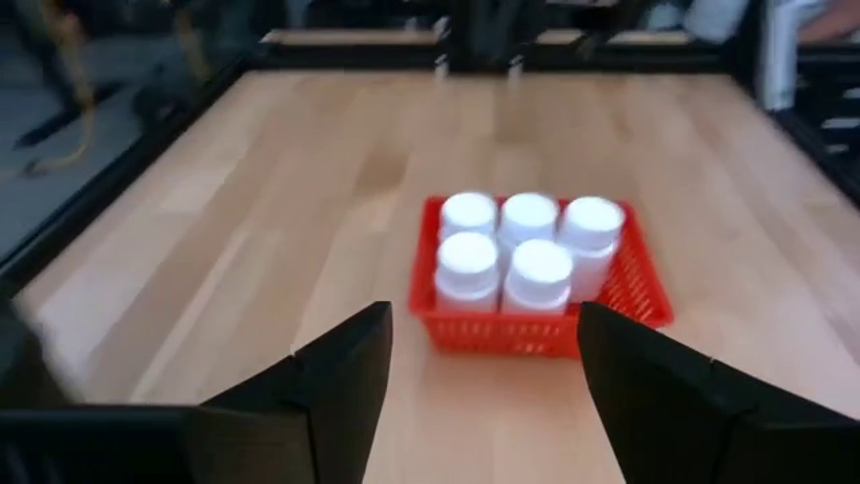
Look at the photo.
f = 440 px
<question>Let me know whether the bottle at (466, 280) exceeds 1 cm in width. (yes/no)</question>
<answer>yes</answer>
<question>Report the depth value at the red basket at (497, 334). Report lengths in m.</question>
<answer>About 0.257 m.</answer>
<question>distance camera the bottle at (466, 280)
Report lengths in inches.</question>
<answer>Around 9.7 in.</answer>
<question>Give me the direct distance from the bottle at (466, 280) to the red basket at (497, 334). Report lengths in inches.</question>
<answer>Looks like 1.6 in.</answer>
